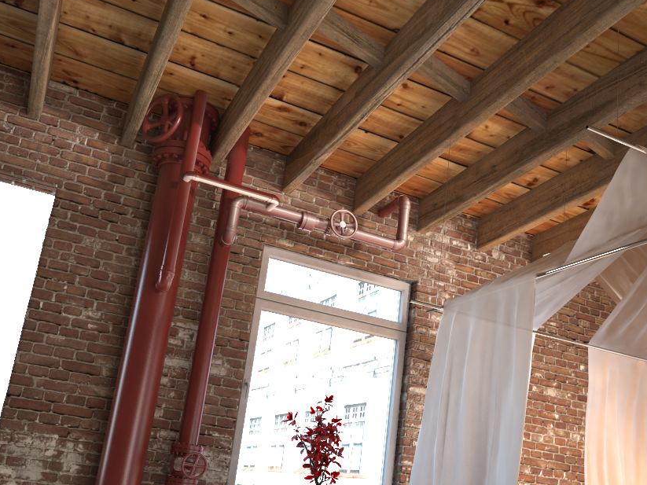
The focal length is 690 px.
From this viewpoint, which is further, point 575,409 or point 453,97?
point 575,409

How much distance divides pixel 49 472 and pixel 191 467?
0.84m

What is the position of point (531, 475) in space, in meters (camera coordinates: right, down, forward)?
(1.68, 1.87, 5.41)

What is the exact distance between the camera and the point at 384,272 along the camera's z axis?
5357 millimetres

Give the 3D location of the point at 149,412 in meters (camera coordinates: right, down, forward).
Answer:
(-1.03, 1.01, 4.06)

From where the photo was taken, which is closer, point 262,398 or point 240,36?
point 240,36

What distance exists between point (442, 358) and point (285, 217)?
61.0 inches

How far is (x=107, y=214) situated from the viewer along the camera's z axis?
180 inches

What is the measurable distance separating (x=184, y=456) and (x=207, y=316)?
2.88 ft

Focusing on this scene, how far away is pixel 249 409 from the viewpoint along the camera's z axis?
4.70 meters

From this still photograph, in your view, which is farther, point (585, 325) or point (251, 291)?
point (585, 325)

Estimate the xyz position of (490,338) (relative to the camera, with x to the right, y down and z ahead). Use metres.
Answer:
(0.84, 0.48, 3.41)

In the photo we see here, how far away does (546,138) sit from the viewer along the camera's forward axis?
171 inches

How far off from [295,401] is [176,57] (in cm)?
241

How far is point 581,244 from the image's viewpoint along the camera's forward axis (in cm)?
329

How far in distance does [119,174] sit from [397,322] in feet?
7.59

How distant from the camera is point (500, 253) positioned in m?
5.88

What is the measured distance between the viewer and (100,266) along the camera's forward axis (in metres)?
4.46

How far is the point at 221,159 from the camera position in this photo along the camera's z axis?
4.81 m

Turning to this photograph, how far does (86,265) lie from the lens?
4.43m

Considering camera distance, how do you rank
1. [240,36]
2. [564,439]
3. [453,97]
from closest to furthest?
[240,36], [453,97], [564,439]

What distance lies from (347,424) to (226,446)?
3.12 feet

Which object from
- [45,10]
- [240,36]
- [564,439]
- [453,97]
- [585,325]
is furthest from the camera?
[585,325]
